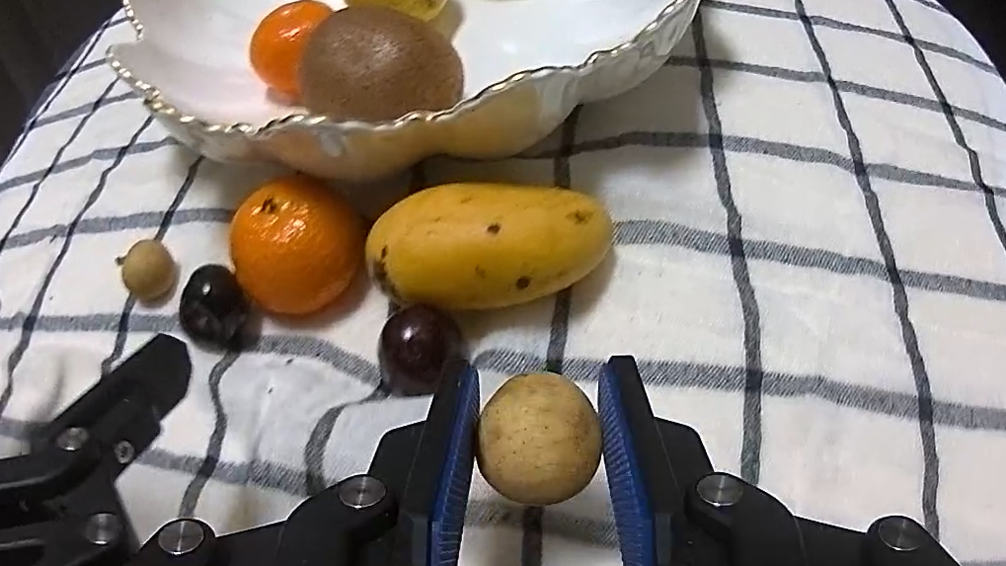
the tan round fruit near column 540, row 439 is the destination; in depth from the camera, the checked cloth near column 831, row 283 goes closer
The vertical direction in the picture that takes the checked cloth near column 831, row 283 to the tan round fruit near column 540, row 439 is down.
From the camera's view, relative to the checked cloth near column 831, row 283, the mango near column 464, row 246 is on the left.
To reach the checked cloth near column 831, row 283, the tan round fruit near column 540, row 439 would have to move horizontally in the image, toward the right.
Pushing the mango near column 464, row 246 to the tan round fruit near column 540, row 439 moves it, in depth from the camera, closer
